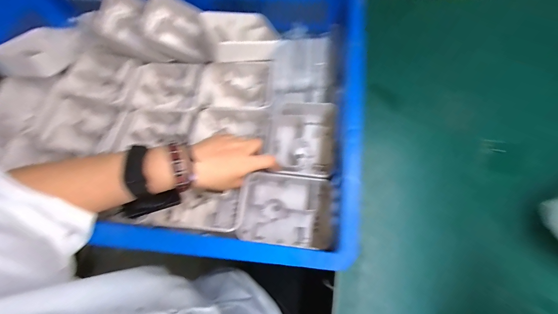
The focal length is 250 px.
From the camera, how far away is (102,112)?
469 mm

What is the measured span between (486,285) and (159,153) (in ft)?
1.537

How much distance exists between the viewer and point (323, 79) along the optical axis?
0.477 metres

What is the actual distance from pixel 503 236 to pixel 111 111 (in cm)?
68.3

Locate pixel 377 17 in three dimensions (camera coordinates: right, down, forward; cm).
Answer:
(20.5, -29.1, 51.7)

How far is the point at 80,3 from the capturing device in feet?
1.616

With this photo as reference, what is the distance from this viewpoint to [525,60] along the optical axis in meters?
0.477

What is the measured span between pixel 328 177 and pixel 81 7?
0.594 m

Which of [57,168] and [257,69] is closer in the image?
[57,168]

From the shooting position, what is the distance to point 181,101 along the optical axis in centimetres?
46.2

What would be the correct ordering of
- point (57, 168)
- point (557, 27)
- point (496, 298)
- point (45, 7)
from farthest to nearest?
point (45, 7) > point (557, 27) > point (496, 298) > point (57, 168)

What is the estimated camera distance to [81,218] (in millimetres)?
265

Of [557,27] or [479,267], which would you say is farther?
[557,27]

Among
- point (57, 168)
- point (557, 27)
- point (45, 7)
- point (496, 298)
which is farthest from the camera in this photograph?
point (45, 7)

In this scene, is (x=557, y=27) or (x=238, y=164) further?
(x=557, y=27)

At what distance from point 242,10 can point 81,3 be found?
0.323 meters

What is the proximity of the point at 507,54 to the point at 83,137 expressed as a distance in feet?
2.642

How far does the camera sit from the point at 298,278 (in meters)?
0.460

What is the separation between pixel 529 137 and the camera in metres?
0.471

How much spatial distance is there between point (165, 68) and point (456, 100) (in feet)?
2.018

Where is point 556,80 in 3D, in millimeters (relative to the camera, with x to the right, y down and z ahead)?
(503, -139, 450)

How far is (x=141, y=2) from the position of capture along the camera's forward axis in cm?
44.9

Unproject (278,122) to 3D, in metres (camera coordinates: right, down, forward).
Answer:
(-0.001, -0.057, 0.414)
